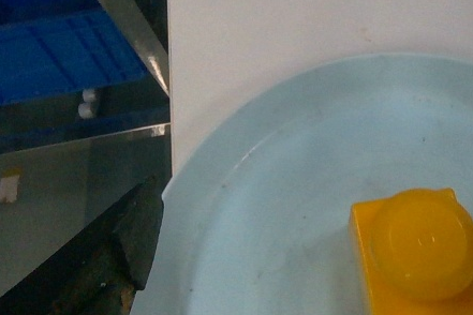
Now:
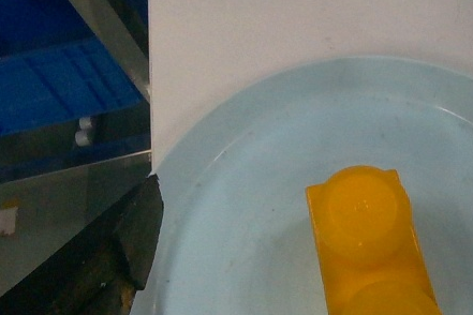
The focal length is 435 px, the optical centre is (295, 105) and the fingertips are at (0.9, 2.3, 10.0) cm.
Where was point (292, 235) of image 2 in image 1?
[325, 245]
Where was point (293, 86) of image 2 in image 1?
[328, 83]
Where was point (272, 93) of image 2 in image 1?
[306, 90]
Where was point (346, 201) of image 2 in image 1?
[409, 232]
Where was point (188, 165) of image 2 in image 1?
[213, 165]
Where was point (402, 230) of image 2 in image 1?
[470, 269]
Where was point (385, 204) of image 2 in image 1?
[454, 239]
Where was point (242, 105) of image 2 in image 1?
[273, 102]
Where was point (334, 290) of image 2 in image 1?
out of view
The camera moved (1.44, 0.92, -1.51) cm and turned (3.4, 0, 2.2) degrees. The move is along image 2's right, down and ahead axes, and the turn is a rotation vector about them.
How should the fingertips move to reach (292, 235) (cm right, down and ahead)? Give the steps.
In image 1: (325, 245)
Lens distortion: small
Corrected for the turn = (325, 245) rotated by (-3.4, 0, -2.2) degrees = (332, 273)
Disparity in x = 332 - 292 = 40 px
Pixels from centre = 332 - 295 = 37 px
Depth = (focal length · move right - pixels from centre · move ahead) / disparity = (435 · 1.44 - 37 · (-1.51)) / 40 = (626.4 - (-55.87)) / 40 = 682.27 / 40 = 17.1 cm
Right of the camera = (x - centre x) · depth / focal length = (292 - 295) · 17.1 / 435 = -0.1 cm
Down from the camera = (y - centre y) · depth / focal length = (235 - 105) · 17.1 / 435 = 5.1 cm
From the fingertips = (right, down, depth) - fingertips = (-0.1, 5.1, 17.1) - (0.9, 2.3, 10.0) = (-1.0, 2.8, 7.1) cm
Is that point where the fingertips would close? no
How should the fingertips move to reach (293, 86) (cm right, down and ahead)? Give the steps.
In image 1: (328, 83)
Lens distortion: small
Corrected for the turn = (328, 83) rotated by (-3.4, 0, -2.2) degrees = (328, 108)
Disparity in x = 328 - 293 = 35 px
Pixels from centre = 328 - 295 = 33 px
Depth = (focal length · move right - pixels from centre · move ahead) / disparity = (435 · 1.44 - 33 · (-1.51)) / 35 = (626.4 - (-49.83)) / 35 = 676.23 / 35 = 19.3 cm
Right of the camera = (x - centre x) · depth / focal length = (293 - 295) · 19.3 / 435 = -0.1 cm
Down from the camera = (y - centre y) · depth / focal length = (86 - 105) · 19.3 / 435 = -0.8 cm
From the fingertips = (right, down, depth) - fingertips = (-0.1, -0.8, 19.3) - (0.9, 2.3, 10.0) = (-1.0, -3.1, 9.3) cm
Is that point where the fingertips would close? no
